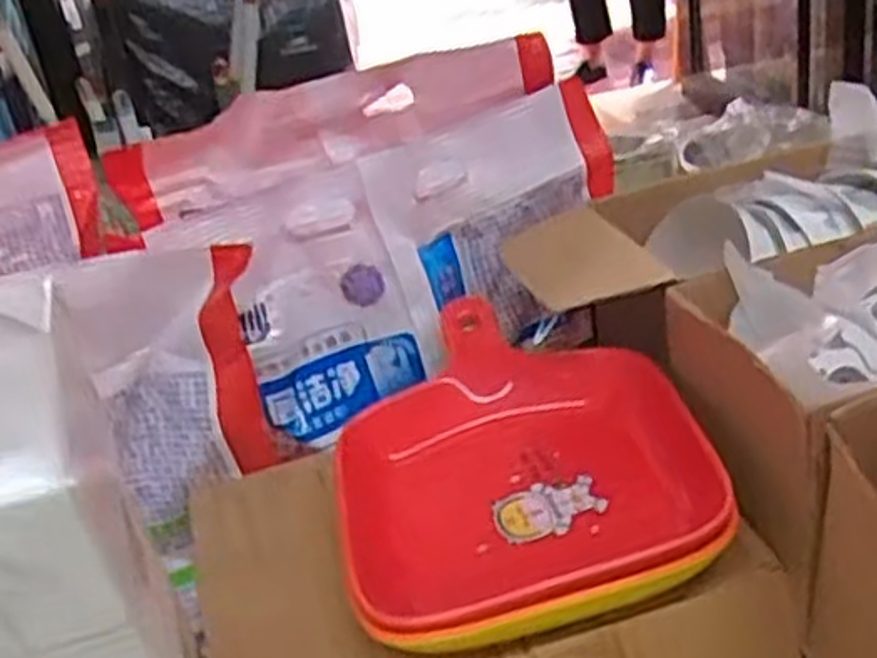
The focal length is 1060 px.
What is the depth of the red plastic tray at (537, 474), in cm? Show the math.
Edges: (337, 492), (735, 492)
True span: about 18.0 cm
Span in the image = 735 - 337 = 398 px
Depth = focal length * true span / span in the image = 1060 * 18.0 / 398 = 47.9 cm
